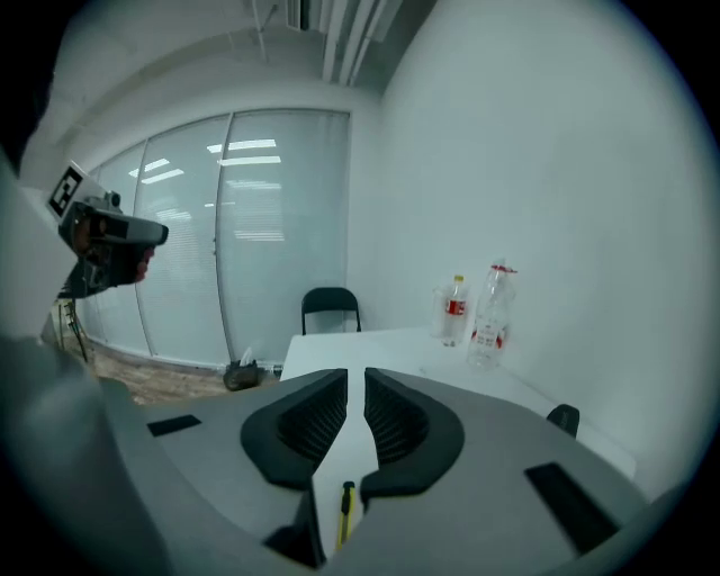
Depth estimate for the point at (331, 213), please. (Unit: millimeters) 1369 mm.
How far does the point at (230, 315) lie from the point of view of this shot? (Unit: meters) 1.303 m.
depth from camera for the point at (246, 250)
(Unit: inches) 49.7 in.
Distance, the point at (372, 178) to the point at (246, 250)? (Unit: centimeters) 125.9 cm.
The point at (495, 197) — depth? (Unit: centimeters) 39.8 cm.
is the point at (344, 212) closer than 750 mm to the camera Nope.
